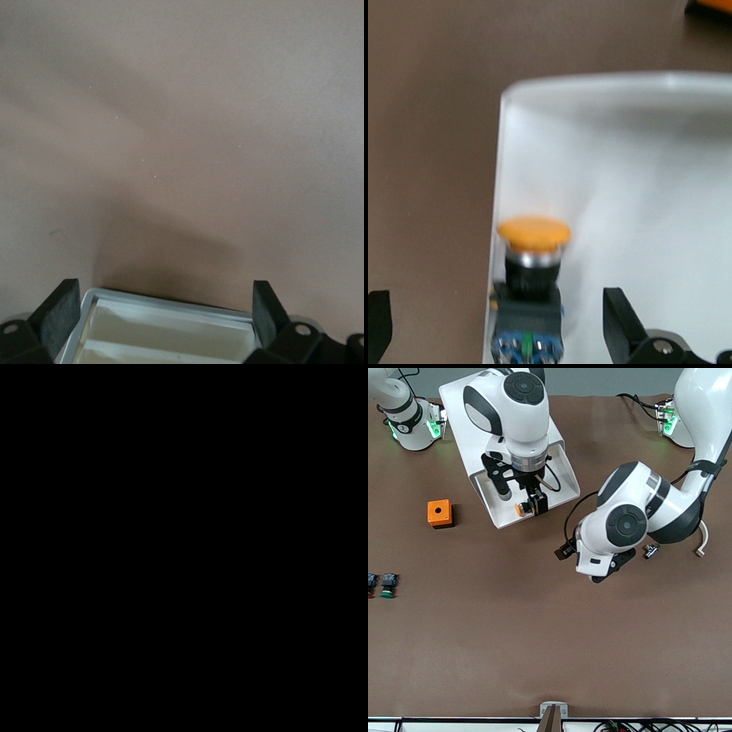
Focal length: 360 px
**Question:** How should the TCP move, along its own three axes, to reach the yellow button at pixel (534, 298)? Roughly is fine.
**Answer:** Right by 2 cm, down by 4 cm and forward by 7 cm

